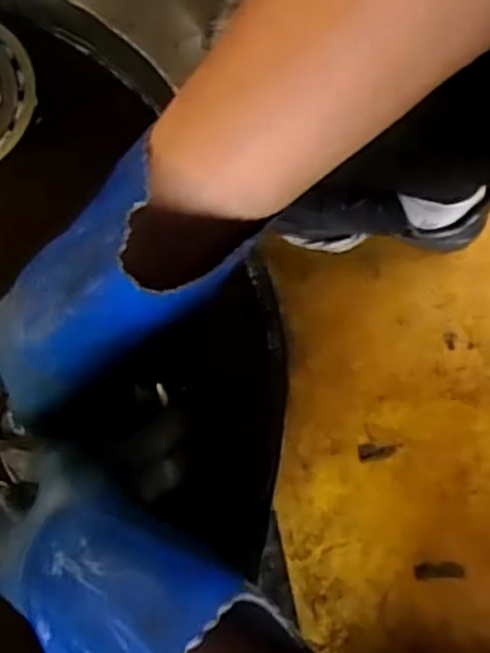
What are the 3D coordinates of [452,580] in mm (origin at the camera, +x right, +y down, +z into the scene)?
(209, 255, 742)

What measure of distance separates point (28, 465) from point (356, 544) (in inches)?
16.88

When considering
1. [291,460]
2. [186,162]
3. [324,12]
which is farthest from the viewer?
[291,460]

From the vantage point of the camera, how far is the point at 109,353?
0.308 metres

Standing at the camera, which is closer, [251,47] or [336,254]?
[251,47]

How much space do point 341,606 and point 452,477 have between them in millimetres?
175

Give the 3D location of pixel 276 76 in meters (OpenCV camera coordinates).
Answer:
(0.012, -0.095, 0.268)

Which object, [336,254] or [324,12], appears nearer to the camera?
[324,12]

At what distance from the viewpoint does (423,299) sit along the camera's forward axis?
0.805m

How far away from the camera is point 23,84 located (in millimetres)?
456

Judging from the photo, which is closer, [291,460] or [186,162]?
[186,162]

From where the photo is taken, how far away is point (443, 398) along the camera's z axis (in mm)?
779

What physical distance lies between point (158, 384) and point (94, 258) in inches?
5.94

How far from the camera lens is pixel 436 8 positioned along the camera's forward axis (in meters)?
0.254

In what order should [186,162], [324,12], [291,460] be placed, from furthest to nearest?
[291,460]
[186,162]
[324,12]

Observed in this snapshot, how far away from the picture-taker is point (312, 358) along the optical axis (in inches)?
30.49

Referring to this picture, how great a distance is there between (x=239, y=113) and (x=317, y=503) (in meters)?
0.545

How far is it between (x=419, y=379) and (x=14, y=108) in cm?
50.8

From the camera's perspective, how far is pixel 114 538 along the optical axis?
10.78 inches

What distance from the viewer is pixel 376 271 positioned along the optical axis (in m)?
0.802

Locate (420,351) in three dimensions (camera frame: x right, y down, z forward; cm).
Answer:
(19.2, 2.6, 79.0)

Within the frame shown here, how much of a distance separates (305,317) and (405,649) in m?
0.346

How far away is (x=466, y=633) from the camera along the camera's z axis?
2.403 ft
